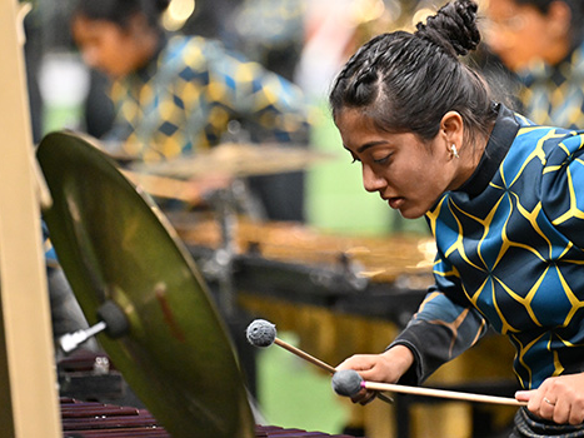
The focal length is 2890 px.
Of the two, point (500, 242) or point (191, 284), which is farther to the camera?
point (500, 242)

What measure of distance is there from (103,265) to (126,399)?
218 cm

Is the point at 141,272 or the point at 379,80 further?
the point at 379,80

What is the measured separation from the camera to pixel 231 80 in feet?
45.7

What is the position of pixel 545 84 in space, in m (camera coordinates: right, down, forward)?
(0.99, -0.52, 11.22)

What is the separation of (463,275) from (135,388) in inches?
31.8

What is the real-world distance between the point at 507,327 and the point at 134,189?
4.30 feet

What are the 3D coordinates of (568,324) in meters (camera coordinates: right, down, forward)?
(0.46, 0.17, 4.76)

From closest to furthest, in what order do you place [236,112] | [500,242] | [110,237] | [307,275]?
[110,237]
[500,242]
[307,275]
[236,112]

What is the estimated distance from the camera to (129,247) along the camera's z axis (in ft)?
12.7

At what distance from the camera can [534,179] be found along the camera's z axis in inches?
183

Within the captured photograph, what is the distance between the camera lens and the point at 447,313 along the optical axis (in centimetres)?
519

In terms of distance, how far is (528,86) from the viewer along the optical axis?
1162 cm

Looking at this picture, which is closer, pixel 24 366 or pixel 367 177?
pixel 24 366

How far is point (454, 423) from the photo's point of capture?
29.2 feet

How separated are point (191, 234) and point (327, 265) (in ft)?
9.09

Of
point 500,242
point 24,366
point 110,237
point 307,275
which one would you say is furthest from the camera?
point 307,275

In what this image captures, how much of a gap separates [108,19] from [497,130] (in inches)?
358

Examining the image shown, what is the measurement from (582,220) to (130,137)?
10.3 m

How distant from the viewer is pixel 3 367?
3.32 m

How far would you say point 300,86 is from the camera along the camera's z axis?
21.8 metres

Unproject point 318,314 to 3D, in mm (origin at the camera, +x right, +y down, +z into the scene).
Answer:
(96, 348, 10510)

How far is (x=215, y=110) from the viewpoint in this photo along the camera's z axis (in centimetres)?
1407
